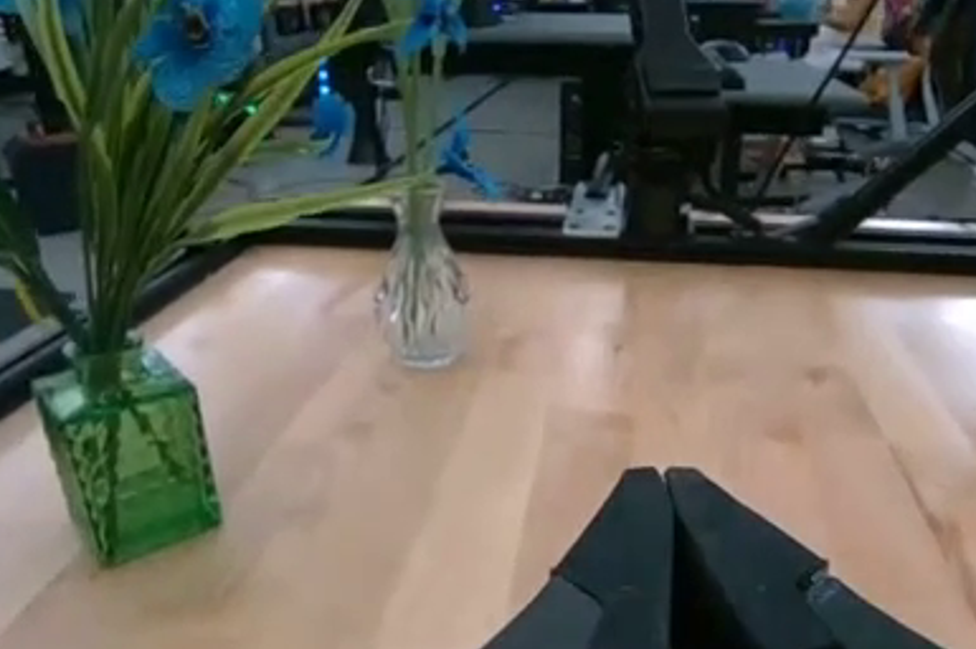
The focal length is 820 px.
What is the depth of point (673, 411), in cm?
49.7
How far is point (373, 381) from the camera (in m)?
0.526
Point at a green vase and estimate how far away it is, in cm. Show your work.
Location: (128, 449)
Endpoints: (101, 352), (162, 546)
Size in the image = sqrt((162 - 101)**2 + (546 - 352)**2) = 203 px
Actual size ~ 8.9 cm
Distance = focal length * actual size / size in the image = 820 * 8.9 / 203 = 36.0 cm
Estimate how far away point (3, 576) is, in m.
0.343
